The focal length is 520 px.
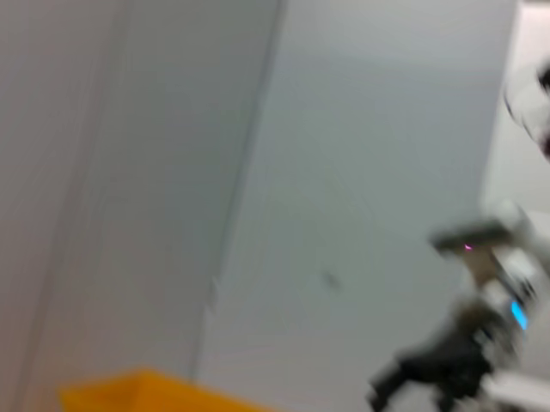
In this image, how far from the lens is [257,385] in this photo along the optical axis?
0.796 metres

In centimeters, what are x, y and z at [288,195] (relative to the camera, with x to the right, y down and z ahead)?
(3.0, -2.1, 81.4)

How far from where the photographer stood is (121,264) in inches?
23.44

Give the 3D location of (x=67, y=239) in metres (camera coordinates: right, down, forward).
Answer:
(-0.196, 0.031, 0.511)

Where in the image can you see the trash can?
(128, 390)

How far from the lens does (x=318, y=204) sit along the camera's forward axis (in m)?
0.804

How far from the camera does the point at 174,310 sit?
720 mm

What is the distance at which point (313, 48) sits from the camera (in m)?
0.824

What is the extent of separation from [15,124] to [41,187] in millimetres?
63

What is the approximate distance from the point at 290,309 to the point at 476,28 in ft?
1.645

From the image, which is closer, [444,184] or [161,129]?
[161,129]

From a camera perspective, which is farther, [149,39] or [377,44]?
[377,44]

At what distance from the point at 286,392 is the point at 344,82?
480 mm

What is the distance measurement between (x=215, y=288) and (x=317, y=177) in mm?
235

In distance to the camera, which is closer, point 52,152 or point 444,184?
point 52,152

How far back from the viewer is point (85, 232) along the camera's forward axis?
1.744 ft

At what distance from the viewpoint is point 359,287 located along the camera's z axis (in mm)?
783

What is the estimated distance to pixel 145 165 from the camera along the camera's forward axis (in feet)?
1.960
